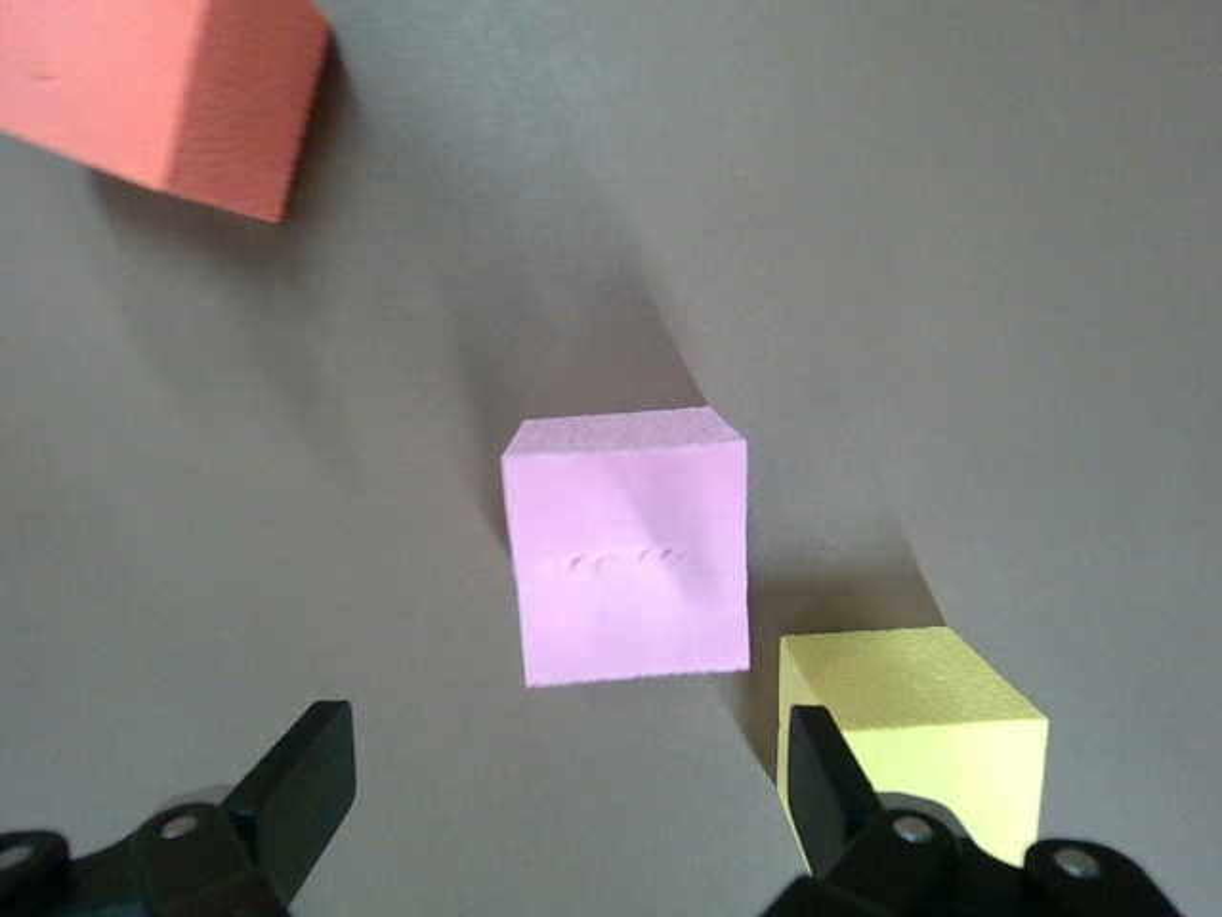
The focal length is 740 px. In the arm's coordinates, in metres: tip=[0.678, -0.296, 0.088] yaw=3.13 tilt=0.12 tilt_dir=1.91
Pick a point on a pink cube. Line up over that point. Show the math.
Pink cube: at (625, 505)
Where the gripper would land: (573, 681)
Offset right in the picture ~ 0.015 m
Offset up in the picture ~ 0.047 m
Picture right, in the arm's axes = (cos(yaw), sin(yaw)) = (cos(3.13), sin(3.13)) = (-1.000, 0.012)
Picture up, in the arm's axes = (-sin(yaw), cos(yaw)) = (-0.012, -1.000)
Move = offset right * picture right + offset up * picture up = 0.015 * (-1.000, 0.012) + 0.047 * (-0.012, -1.000) = (-0.016, -0.047) m
Target = tip + move = (0.678, -0.296) + (-0.016, -0.047) = (0.662, -0.343) m
Distance to move = sqrt((-0.016)**2 + (-0.047)**2) = 0.050 m
Lined up before moving (within 0.02 m)? 0.050 >= 0.02, so no
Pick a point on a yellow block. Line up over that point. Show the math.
Yellow block: at (936, 726)
Where the gripper would land: (573, 681)
Offset right in the picture ~ 0.099 m
Offset up in the picture ~ -0.018 m
Picture right, in the arm's axes = (cos(yaw), sin(yaw)) = (cos(3.13), sin(3.13)) = (-1.000, 0.012)
Picture up, in the arm's axes = (-sin(yaw), cos(yaw)) = (-0.012, -1.000)
Move = offset right * picture right + offset up * picture up = 0.099 * (-1.000, 0.012) + (-0.018) * (-0.012, -1.000) = (-0.099, 0.019) m
Target = tip + move = (0.678, -0.296) + (-0.099, 0.019) = (0.579, -0.277) m
Distance to move = sqrt((-0.099)**2 + 0.019**2) = 0.101 m
Lined up before moving (within 0.02 m)? 0.101 >= 0.02, so no
